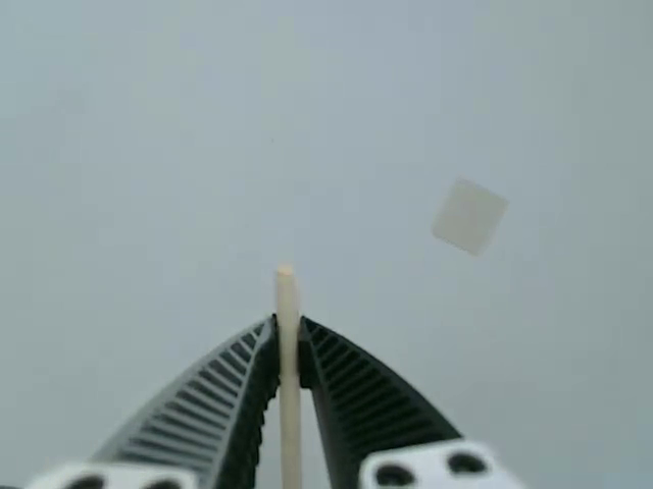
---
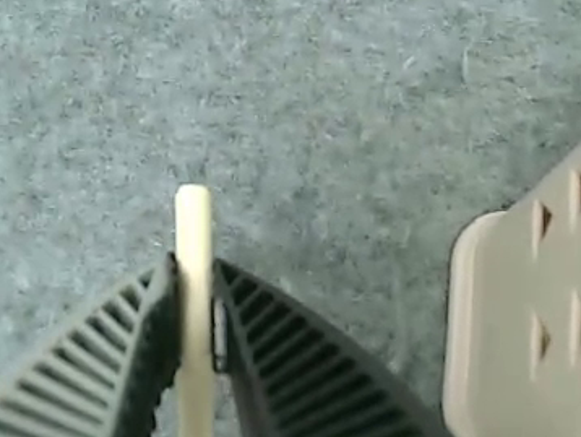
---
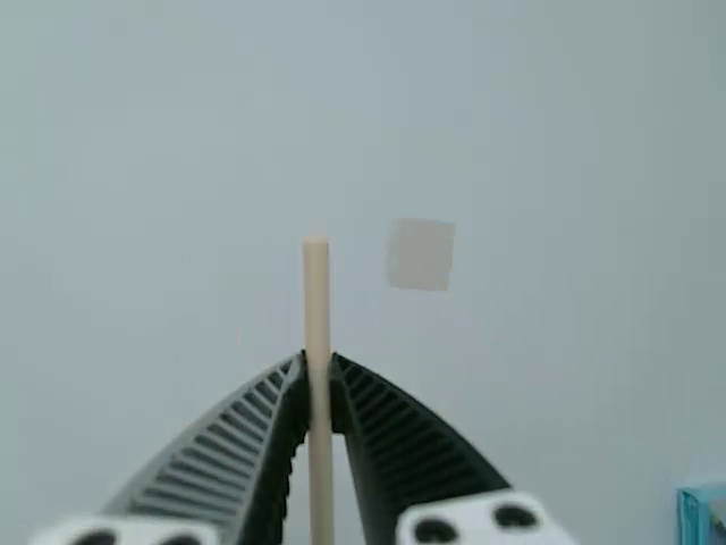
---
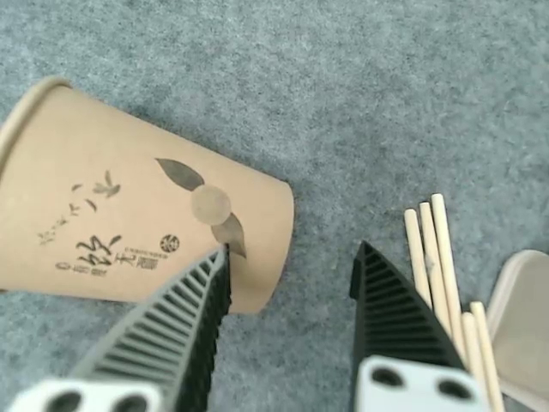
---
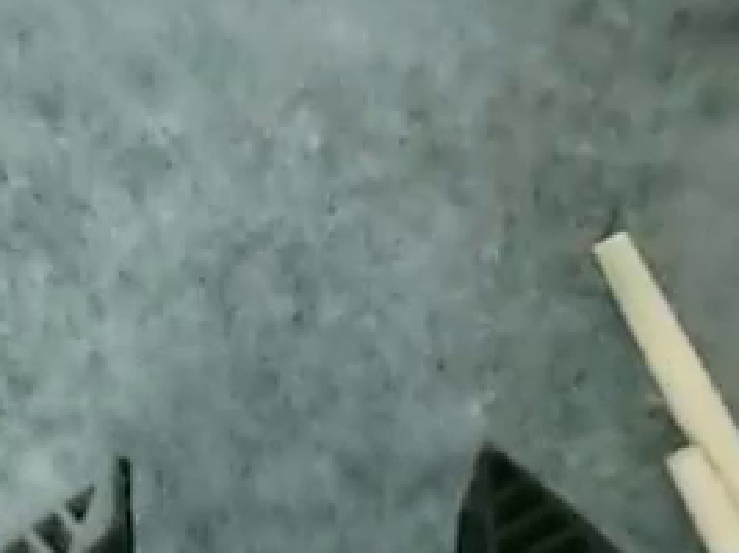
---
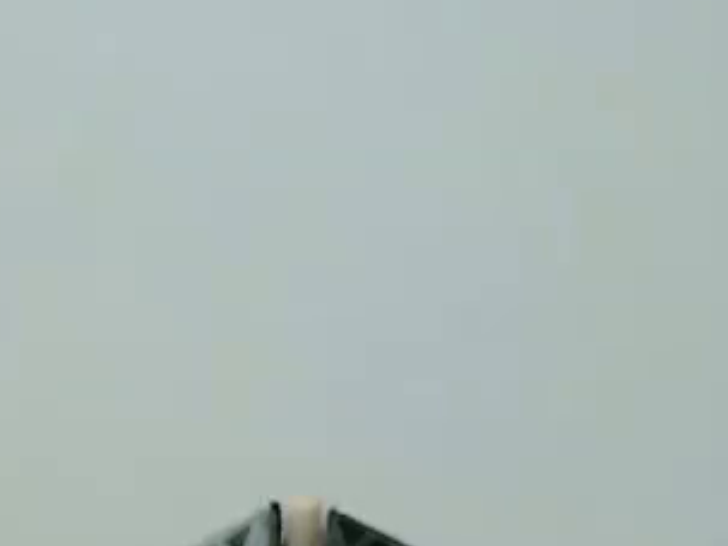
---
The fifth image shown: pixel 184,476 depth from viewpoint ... 162 millimetres
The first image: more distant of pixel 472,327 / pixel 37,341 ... Pixel 472,327
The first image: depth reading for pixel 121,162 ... 378 millimetres
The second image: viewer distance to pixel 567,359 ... 144 millimetres
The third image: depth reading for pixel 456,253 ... 456 millimetres
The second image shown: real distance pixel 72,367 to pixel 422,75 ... 164 millimetres
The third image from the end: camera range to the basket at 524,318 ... 179 millimetres
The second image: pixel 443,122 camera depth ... 226 millimetres
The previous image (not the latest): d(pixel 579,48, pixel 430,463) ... 61 millimetres
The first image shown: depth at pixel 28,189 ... 370 millimetres
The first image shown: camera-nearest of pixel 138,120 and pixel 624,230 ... Pixel 138,120
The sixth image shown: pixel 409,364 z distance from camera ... 484 millimetres
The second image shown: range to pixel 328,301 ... 200 millimetres
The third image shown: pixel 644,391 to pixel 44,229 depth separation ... 139 millimetres
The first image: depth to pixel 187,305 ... 420 millimetres
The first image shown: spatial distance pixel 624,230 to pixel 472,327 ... 181 millimetres
